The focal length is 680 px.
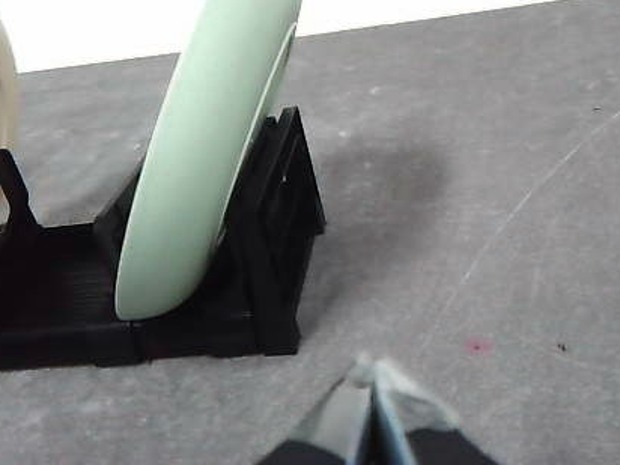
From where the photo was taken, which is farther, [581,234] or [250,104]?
[581,234]

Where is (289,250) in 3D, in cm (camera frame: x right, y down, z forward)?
(-1.0, 0.9, 34.8)

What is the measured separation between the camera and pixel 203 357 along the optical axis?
33.7cm

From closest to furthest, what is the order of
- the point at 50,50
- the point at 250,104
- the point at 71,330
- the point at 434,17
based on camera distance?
the point at 250,104
the point at 71,330
the point at 434,17
the point at 50,50

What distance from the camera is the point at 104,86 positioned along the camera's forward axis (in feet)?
2.429

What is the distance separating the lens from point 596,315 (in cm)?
30.0

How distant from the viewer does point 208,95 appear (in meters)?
0.240

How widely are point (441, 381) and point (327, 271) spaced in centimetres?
10.9

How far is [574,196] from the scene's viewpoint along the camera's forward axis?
0.385 m

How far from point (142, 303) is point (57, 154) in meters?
0.364

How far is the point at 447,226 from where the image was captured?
0.388m

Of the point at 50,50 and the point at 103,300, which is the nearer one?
the point at 103,300

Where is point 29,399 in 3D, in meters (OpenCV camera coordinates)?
(-0.134, 0.080, 0.340)

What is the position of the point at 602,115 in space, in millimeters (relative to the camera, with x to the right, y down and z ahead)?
(205, -83, 462)

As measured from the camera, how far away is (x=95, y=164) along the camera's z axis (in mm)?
572

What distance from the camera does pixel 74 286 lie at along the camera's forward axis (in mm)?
411

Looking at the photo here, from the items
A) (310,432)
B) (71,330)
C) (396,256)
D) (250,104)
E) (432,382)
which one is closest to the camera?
(310,432)

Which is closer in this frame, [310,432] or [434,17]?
[310,432]

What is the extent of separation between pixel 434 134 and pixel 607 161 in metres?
0.128

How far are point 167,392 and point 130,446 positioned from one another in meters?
0.032

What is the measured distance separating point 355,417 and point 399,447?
0.45 inches

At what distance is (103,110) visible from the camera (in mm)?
679

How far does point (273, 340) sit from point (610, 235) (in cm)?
18.4
